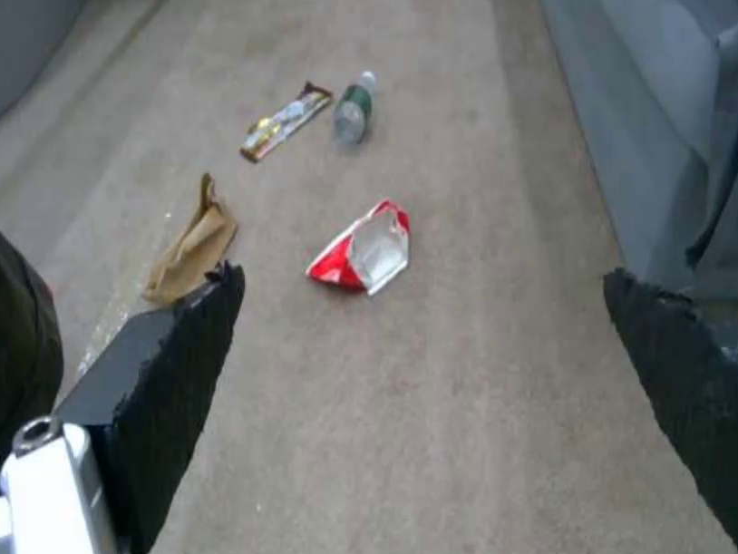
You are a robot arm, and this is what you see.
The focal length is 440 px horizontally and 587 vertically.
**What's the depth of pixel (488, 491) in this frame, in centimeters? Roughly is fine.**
45 cm

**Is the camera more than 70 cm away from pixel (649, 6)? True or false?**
false

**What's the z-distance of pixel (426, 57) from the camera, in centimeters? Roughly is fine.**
100 cm

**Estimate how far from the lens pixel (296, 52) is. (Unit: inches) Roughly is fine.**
42 in

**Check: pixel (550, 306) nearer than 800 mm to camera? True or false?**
true

